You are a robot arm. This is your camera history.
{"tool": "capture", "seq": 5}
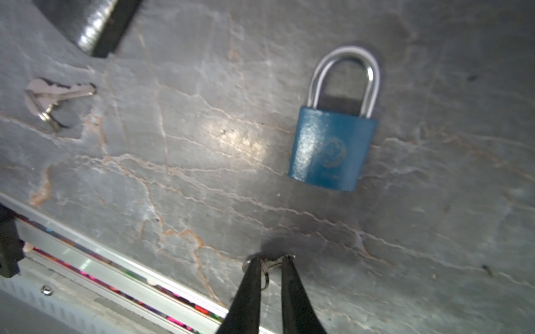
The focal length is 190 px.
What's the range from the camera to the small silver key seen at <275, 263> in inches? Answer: Roughly 4 in
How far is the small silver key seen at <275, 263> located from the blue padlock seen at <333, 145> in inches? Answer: Roughly 3 in
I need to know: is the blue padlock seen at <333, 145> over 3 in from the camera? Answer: Nope
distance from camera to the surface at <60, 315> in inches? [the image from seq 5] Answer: Roughly 7 in
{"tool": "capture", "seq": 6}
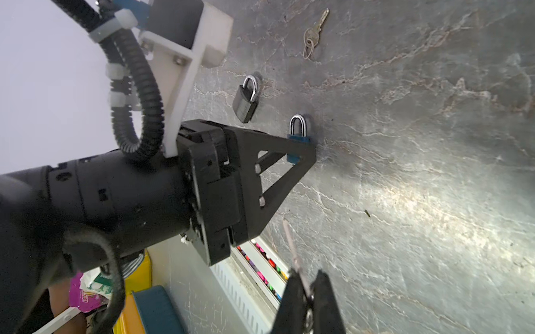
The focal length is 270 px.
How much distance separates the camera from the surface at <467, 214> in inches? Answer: Roughly 5 in
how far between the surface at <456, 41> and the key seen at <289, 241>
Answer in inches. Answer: Roughly 8 in
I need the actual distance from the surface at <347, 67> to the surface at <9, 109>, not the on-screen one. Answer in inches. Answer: Roughly 27 in
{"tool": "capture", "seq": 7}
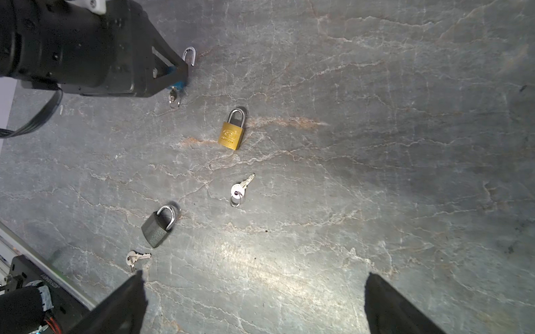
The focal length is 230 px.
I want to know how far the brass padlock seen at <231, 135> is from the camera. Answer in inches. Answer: Roughly 10 in
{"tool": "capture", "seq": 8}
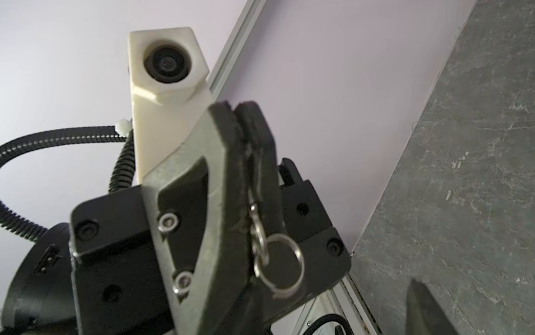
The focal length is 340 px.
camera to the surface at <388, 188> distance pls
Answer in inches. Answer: Roughly 27 in
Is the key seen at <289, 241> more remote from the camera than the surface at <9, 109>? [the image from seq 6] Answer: Nope
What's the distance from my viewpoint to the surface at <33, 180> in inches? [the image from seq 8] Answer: Roughly 26 in
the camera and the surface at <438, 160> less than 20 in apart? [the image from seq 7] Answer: Yep
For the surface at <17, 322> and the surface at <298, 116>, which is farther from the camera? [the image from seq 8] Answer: The surface at <298, 116>
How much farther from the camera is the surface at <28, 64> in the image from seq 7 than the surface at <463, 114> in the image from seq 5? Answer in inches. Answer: 3 in
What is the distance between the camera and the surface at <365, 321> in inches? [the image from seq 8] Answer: Roughly 24 in
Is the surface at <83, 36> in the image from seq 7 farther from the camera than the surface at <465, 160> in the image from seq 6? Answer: Yep
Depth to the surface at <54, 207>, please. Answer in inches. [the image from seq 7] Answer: Roughly 14 in
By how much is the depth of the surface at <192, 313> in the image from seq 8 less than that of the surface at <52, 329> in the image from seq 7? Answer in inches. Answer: 8 in
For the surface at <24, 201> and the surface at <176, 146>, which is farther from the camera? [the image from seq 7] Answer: The surface at <24, 201>
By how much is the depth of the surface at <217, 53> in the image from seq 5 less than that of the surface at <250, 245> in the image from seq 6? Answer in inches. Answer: 11 in
